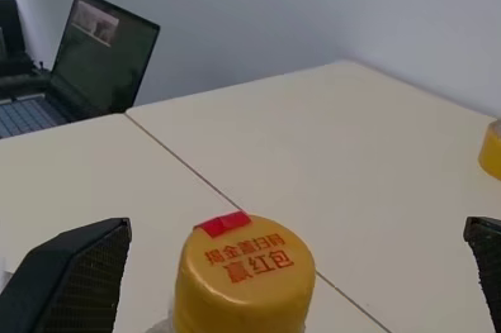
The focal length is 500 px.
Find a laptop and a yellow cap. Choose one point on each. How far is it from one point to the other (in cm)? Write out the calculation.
Laptop: pixel (108, 43), depth ≈ 82.0 cm
Yellow cap: pixel (246, 274), depth ≈ 9.9 cm
Offset across the image ≈ 33.8 cm
Depth offset = 82.0 - 9.9 = 72.1 cm
Distance = √(offset across the image² + depth offset²) = √(33.8² + 72.1²) = 79.6 cm
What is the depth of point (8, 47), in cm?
153.7
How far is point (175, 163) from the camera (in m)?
0.498
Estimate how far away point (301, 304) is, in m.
0.099
